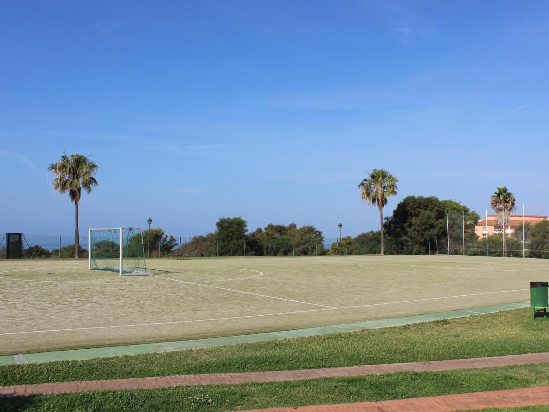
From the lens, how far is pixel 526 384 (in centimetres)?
579

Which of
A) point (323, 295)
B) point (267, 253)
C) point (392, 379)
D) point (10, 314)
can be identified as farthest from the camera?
point (267, 253)

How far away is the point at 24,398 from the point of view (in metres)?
4.99

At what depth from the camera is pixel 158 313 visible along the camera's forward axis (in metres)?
11.6

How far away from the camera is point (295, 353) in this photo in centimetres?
727

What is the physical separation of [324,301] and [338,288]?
3407mm

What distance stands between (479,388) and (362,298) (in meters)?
9.01

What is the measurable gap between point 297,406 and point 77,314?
7742 mm

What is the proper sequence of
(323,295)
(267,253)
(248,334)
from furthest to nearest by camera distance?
1. (267,253)
2. (323,295)
3. (248,334)

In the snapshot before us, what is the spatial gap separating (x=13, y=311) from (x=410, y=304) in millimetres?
9311

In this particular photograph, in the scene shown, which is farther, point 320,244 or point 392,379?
point 320,244

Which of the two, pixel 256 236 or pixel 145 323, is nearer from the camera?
pixel 145 323

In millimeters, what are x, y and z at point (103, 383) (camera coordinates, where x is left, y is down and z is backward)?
(1838, 1913, -5697)

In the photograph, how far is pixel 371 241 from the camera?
58880 millimetres

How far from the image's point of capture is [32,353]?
296 inches

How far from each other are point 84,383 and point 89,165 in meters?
39.5

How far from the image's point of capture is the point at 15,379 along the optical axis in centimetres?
582

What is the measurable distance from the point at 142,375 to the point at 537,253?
43.4 m

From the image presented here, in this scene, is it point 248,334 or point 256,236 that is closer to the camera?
point 248,334

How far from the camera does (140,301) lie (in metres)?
13.6

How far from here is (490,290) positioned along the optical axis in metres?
16.4

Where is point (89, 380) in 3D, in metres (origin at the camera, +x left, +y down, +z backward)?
(2.04, 1.92, -5.86)

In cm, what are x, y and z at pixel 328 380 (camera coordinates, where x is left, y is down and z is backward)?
(-62, 198, -595)
